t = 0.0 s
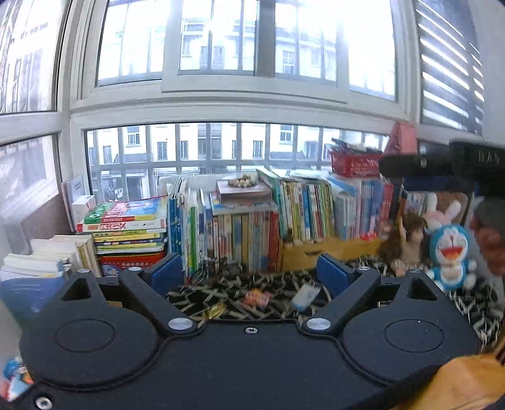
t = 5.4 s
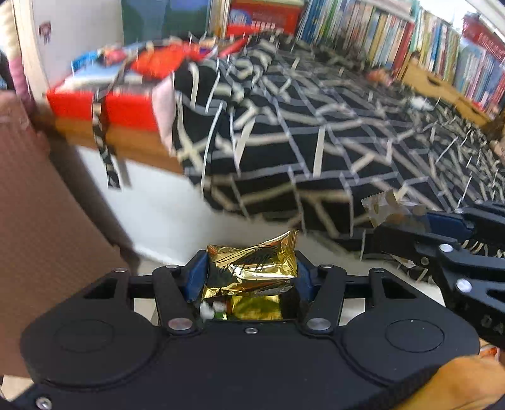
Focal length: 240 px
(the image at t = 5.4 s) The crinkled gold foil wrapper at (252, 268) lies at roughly 4.7 inches from the camera.
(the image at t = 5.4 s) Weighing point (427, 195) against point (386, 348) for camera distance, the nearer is point (386, 348).
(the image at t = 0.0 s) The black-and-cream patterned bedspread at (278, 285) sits 28.2 inches from the camera.
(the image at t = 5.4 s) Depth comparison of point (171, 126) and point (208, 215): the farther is point (208, 215).
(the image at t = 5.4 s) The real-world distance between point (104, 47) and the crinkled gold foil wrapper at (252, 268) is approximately 21.2 inches.
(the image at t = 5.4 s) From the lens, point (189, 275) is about 3.8 inches away.
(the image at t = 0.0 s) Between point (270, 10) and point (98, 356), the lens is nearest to point (98, 356).
